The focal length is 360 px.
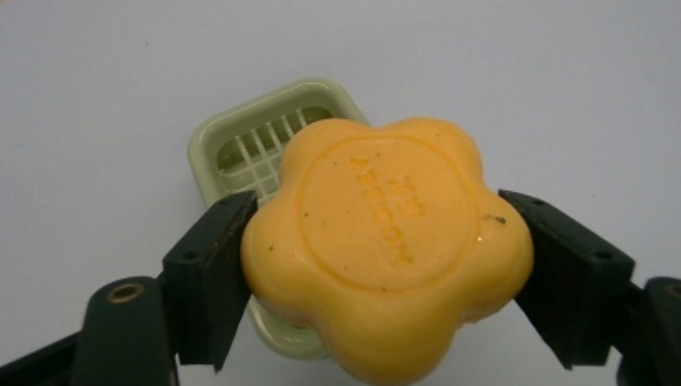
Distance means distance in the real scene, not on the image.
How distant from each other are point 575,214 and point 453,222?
158 mm

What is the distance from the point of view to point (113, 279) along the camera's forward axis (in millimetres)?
177

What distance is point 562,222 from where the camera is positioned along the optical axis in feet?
0.256

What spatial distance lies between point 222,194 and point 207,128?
0.035 meters

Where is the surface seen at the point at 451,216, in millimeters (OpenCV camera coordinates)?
(21, 4, 67)

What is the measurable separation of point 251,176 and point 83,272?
97 millimetres

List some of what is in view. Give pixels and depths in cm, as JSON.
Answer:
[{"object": "orange flower-shaped soap", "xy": [386, 250], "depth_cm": 6.5}, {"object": "pale green soap dish", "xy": [227, 144], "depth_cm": 18.3}]

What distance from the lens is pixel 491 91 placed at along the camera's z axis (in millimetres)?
219

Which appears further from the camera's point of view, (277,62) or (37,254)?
(277,62)

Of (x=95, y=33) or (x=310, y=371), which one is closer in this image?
(x=310, y=371)

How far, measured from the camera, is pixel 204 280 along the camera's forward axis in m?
0.065

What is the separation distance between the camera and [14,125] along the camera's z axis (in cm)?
21.4

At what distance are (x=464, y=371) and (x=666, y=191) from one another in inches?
5.83

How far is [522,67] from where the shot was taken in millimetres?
227

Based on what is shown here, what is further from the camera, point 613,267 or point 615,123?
point 615,123

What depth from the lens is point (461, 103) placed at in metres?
0.216

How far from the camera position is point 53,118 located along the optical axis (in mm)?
215

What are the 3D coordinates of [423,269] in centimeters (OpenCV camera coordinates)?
(1.5, 1.4, 6.4)
